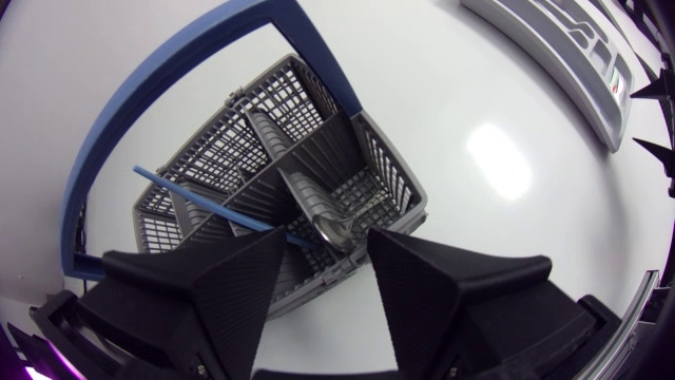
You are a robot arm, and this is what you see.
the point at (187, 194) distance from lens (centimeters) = 12.5
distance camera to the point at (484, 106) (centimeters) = 23.0
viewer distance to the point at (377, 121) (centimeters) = 26.3
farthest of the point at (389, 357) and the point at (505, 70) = point at (505, 70)
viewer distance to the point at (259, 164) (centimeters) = 24.4
